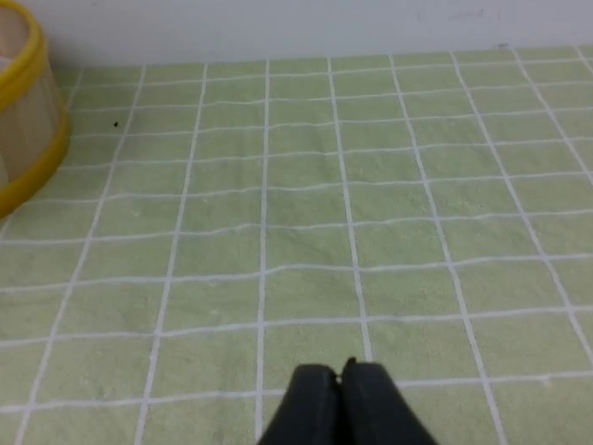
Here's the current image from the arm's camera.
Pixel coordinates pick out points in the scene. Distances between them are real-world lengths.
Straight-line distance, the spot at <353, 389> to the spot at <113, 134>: 442 millimeters.
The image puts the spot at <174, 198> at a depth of 452 millimeters.
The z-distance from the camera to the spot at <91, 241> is 421 millimeters.
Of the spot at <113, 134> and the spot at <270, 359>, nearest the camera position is the spot at <270, 359>.
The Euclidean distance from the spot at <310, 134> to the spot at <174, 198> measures 106 millimeters.
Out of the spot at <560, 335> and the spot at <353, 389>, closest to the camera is the spot at <353, 389>.
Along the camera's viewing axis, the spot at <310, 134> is 506 millimeters out.
